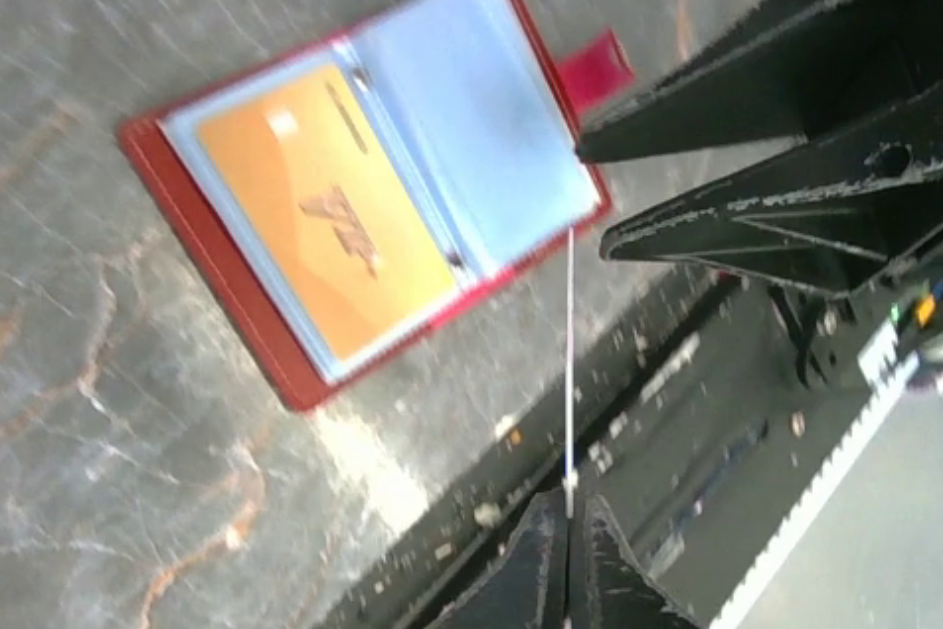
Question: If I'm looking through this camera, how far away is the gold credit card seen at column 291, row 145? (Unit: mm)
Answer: 277 mm

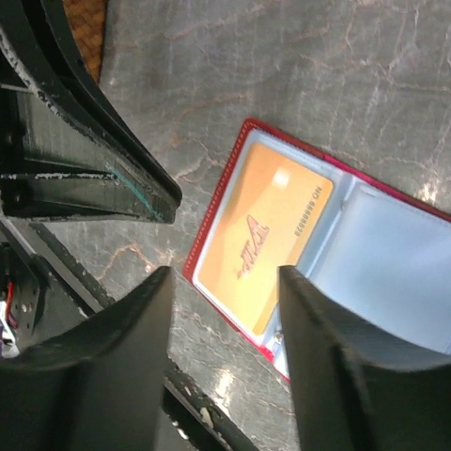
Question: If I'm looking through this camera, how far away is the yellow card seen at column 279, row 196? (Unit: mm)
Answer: 197 mm

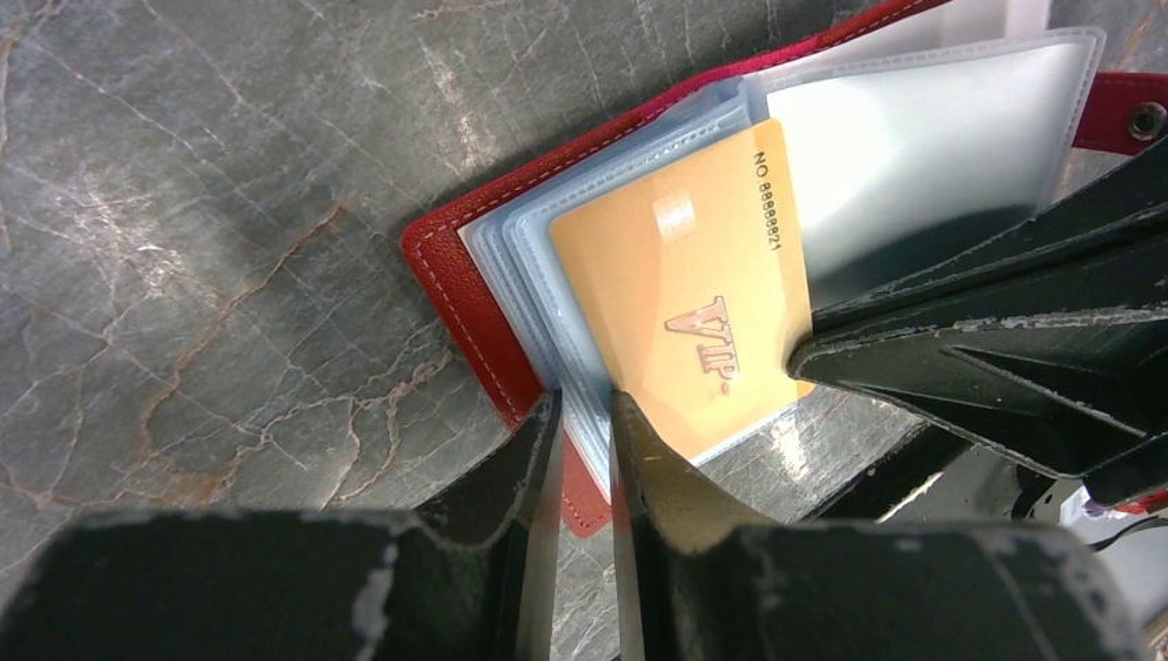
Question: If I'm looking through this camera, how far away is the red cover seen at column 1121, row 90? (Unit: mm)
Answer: 155 mm

